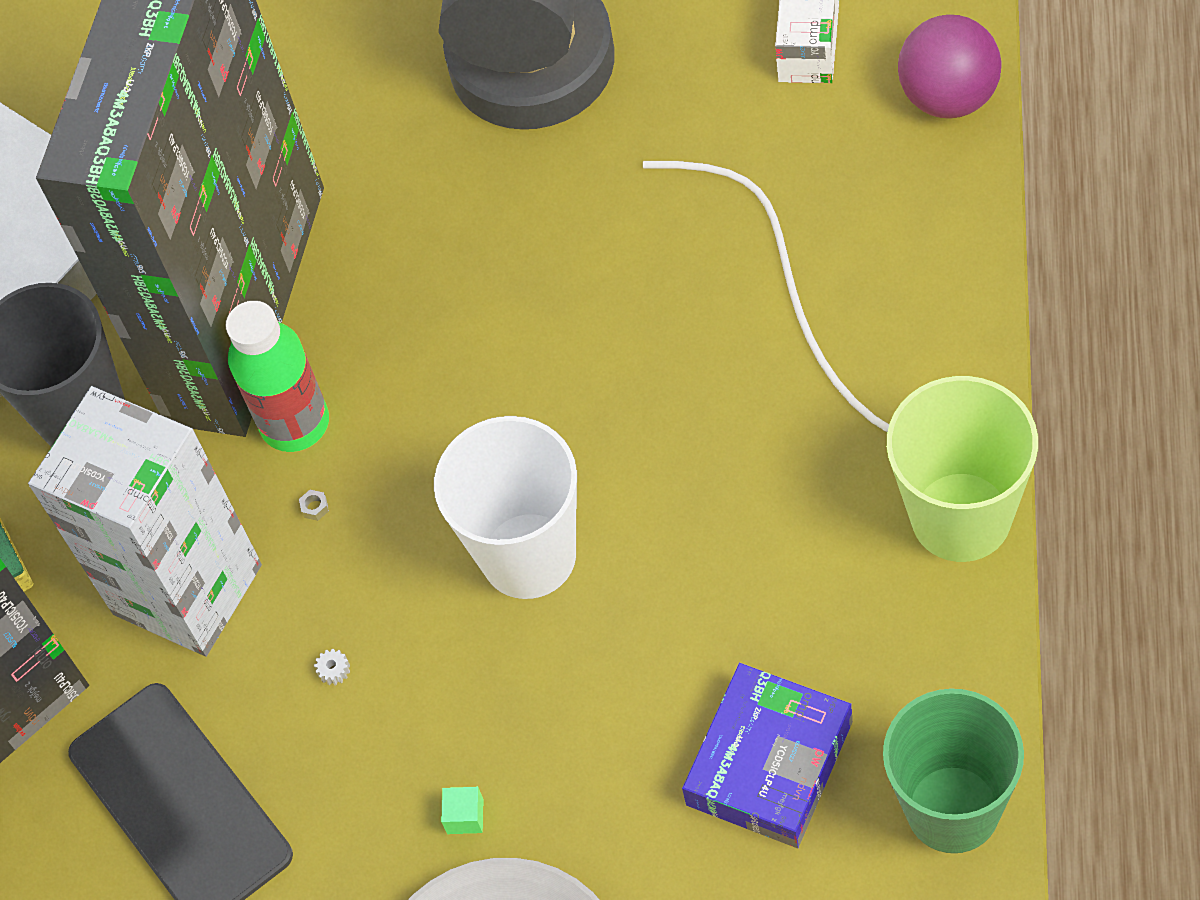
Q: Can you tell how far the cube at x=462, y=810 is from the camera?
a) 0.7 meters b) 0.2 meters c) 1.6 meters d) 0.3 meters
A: c)
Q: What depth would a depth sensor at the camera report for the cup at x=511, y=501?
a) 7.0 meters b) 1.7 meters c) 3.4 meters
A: b)
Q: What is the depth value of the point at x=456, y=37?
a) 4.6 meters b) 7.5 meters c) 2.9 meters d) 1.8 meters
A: d)
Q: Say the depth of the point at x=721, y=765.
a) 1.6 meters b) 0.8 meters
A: a)
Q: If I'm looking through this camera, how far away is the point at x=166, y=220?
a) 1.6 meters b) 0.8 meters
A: a)
